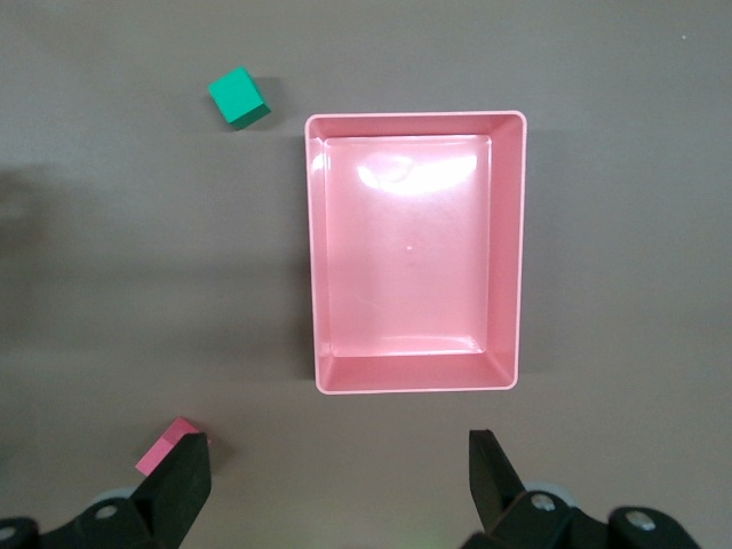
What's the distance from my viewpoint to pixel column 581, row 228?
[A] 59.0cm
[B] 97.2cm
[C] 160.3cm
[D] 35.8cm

A

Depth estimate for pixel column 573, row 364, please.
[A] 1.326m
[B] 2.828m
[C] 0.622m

C

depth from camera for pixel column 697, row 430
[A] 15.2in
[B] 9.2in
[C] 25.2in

C

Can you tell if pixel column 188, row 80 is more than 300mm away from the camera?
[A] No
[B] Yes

B

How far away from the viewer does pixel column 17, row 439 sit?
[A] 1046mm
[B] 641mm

B

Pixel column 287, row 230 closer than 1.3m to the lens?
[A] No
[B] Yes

B

